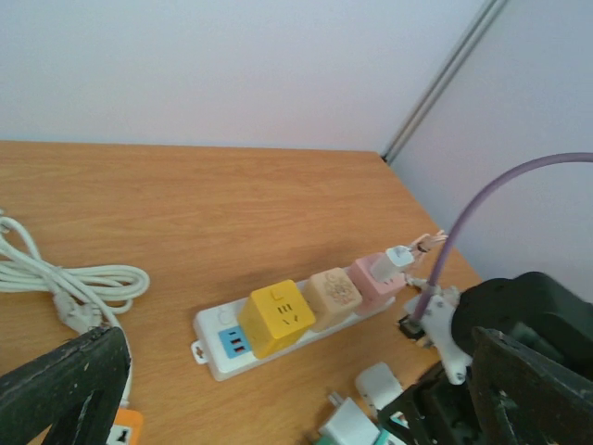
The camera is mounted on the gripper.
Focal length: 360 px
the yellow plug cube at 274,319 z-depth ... 15.2 inches.
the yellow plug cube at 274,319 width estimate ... 3.1 inches.
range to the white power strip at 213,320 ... 16.6 inches.
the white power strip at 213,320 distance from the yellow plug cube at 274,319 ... 3.3 inches.
